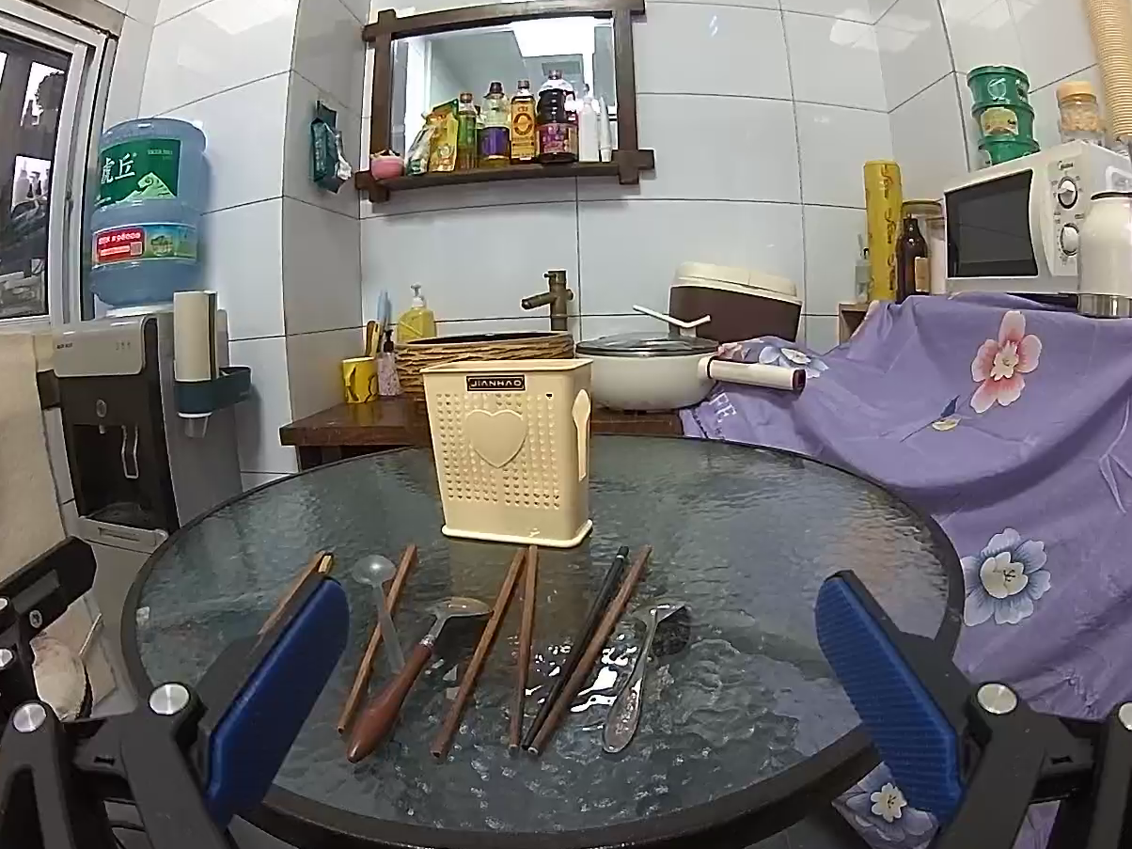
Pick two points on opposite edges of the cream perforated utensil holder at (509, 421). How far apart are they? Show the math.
Physical size ≈ 16.2 cm
Edges: (506, 361), (509, 542)
Apparent size = √((509 − 506)² + (542 − 361)²) = 181 px
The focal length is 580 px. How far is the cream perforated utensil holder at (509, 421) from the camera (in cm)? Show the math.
Depth = focal length × physical size / apparent size = 580 × 16.2 / 181 = 51.9 cm
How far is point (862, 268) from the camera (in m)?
1.374
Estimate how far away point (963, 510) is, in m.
0.645
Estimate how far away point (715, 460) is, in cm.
76.3
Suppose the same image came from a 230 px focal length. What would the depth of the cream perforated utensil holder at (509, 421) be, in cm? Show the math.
Depth = focal length × physical size / apparent size = 230 × 16.2 / 181 = 20.6 cm
